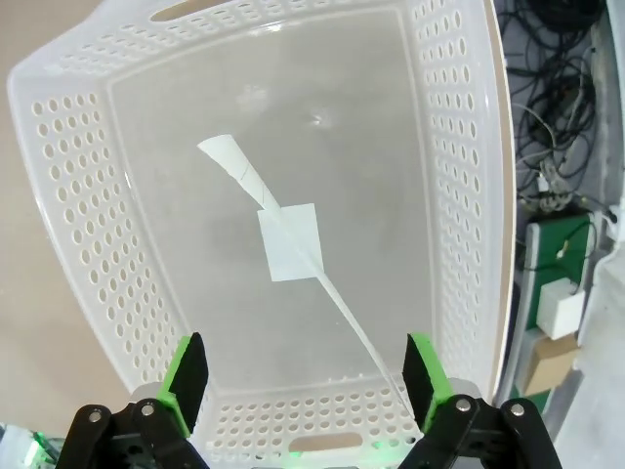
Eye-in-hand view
Where along the depth axis is pixel (311, 451), counting from the camera?
Answer: Approx. 225 mm
Where along the depth axis is the white basket at (68, 195), counting from the camera?
Answer: Approx. 153 mm
Where along the depth axis is pixel (193, 119), counting from the camera?
Answer: Approx. 191 mm
